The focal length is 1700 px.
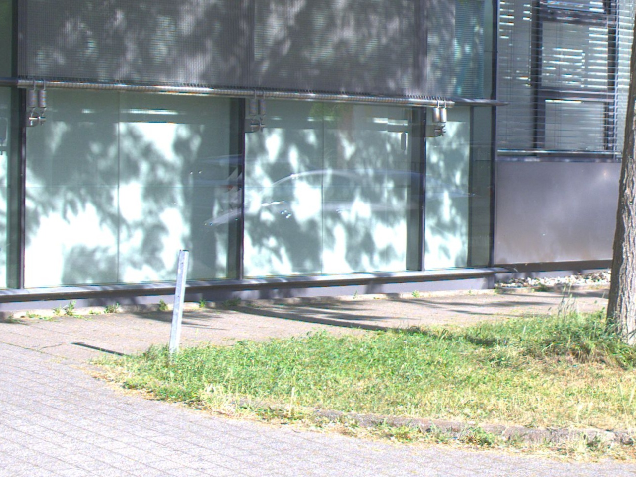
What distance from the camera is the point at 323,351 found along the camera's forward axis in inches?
477

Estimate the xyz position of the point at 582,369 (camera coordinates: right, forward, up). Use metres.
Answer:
(1.78, 11.46, -0.88)

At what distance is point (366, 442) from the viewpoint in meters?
9.44

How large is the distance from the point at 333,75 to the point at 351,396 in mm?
5526

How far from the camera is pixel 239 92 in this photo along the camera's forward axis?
14.6m

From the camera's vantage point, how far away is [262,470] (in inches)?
341

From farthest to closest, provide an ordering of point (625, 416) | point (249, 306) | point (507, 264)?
point (507, 264), point (249, 306), point (625, 416)

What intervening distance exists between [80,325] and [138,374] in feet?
7.94

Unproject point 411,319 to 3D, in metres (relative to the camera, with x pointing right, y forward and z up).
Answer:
(0.79, 14.47, -0.68)

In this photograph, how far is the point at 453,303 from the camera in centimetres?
1591

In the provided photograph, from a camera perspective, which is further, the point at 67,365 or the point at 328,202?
the point at 328,202

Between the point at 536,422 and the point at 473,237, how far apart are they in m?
7.24

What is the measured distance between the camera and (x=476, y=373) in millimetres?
11385

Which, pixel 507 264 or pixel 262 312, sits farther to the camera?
pixel 507 264

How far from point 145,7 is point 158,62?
0.47m

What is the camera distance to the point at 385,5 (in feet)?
51.3

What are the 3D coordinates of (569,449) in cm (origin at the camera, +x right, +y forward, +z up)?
(139, 941, -116)

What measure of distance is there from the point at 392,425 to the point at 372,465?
2.66 feet

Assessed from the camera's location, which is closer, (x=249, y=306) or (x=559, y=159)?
(x=249, y=306)

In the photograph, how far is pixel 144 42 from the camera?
14.0 m

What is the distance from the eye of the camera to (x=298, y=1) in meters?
15.2

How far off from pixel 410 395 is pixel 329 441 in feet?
3.66

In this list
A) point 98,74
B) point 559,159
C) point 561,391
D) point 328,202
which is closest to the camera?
point 561,391
